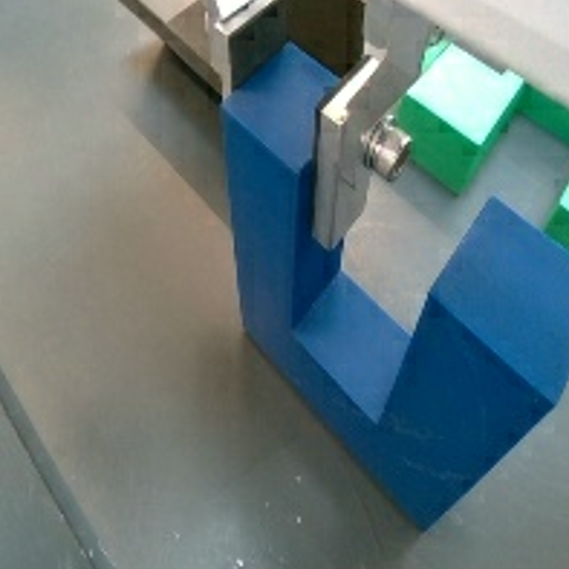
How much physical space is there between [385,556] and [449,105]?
0.17 metres

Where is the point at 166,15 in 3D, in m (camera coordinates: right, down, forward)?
(-0.083, -0.142, 0.309)

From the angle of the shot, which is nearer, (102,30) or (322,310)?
(322,310)

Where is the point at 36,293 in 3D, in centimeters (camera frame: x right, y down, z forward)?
(-12.3, 0.3, 21.8)

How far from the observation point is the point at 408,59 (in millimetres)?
105

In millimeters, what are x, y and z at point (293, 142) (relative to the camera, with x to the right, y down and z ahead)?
(2, -29, 124)

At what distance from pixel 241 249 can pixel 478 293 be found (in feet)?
0.30

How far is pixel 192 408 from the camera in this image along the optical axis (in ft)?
0.65

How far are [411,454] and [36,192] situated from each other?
0.22m

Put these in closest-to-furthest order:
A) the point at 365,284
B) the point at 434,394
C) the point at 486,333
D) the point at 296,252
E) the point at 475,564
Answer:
the point at 486,333, the point at 434,394, the point at 296,252, the point at 475,564, the point at 365,284

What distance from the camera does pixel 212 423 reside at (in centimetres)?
19.5

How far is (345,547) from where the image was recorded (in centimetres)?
17.7

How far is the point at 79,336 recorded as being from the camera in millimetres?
210

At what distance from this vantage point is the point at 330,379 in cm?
17.0

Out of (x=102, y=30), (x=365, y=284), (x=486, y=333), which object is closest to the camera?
(x=486, y=333)

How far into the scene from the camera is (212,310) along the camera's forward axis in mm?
218

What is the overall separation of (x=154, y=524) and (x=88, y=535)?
0.03 metres

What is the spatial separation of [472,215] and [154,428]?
0.596ft

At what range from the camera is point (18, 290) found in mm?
219

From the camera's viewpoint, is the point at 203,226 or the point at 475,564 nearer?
the point at 475,564

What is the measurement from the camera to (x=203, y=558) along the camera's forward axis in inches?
6.85

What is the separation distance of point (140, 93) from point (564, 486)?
27.1 cm

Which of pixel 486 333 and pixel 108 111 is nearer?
pixel 486 333
